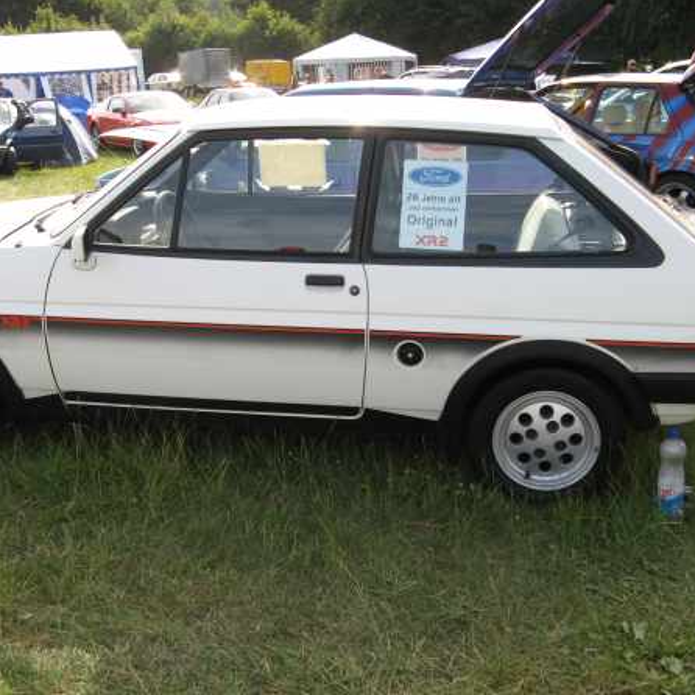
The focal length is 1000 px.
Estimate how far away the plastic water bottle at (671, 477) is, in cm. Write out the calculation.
Edge pixels: (672, 426), (671, 517)
Physical size ≈ 35.8 cm
Size in pixels = √((672 - 671)² + (517 - 426)²) = 91 px
Distance from the camera = focal length × physical size / size in pixels = 1000 × 35.8 / 91 = 393.4 cm
